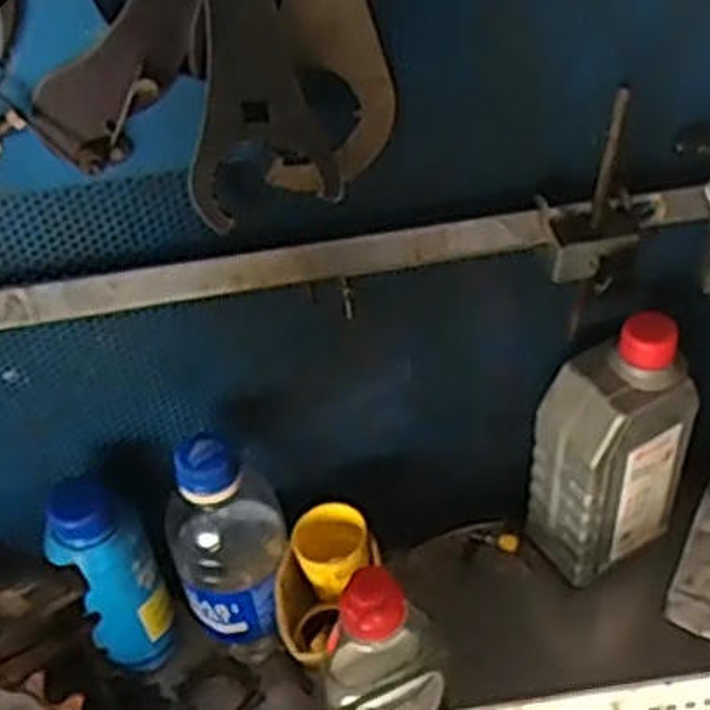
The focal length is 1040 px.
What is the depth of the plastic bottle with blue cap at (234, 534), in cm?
57.2
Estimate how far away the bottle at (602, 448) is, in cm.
61.1
